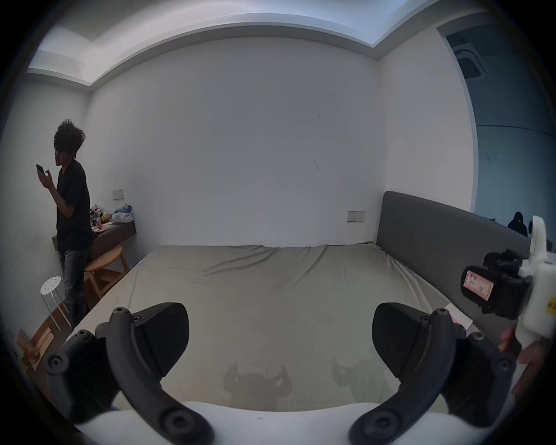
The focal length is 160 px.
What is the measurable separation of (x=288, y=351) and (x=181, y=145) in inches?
56.32

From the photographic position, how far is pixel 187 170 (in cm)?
109.8

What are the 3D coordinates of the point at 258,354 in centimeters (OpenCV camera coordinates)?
(-7.2, 46.5, 46.3)

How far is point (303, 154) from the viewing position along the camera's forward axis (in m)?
1.15

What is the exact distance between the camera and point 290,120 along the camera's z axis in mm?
1065

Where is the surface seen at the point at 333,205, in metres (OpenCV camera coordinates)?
(0.443, -0.140, 1.282)

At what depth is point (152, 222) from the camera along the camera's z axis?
118.3 centimetres

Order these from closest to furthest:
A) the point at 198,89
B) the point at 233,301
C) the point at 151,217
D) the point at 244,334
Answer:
the point at 244,334
the point at 233,301
the point at 198,89
the point at 151,217

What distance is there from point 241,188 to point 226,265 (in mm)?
562

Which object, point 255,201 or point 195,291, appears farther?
point 255,201

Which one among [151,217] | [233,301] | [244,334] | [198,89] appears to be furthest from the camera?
[151,217]

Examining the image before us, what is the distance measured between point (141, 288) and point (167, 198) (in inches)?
29.48

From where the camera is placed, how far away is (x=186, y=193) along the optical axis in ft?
3.77

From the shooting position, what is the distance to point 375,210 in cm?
132.7

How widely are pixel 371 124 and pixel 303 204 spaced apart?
937mm

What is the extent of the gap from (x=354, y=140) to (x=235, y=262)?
130.8 cm

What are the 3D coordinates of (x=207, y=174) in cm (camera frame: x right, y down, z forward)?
(-53.1, -36.5, 112.4)

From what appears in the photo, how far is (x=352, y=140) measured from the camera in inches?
44.76

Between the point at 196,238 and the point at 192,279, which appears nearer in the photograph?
the point at 192,279

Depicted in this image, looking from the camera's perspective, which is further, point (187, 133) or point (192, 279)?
point (187, 133)

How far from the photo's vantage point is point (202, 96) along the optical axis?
933 mm

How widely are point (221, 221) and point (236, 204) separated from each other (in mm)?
180

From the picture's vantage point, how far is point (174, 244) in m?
1.26
